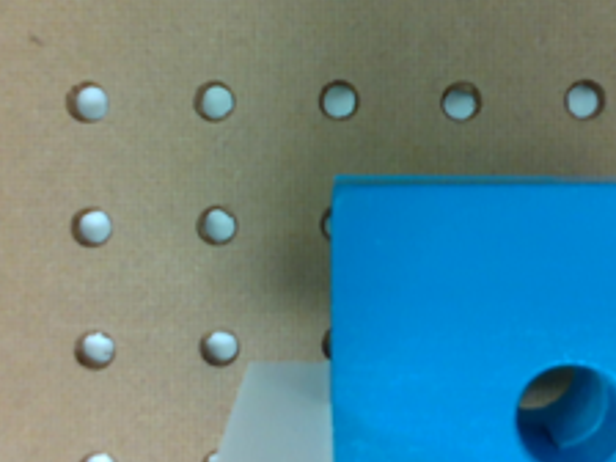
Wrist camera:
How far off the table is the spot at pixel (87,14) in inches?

Its height is 0.0 in.

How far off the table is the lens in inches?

It's 6.8 in up.

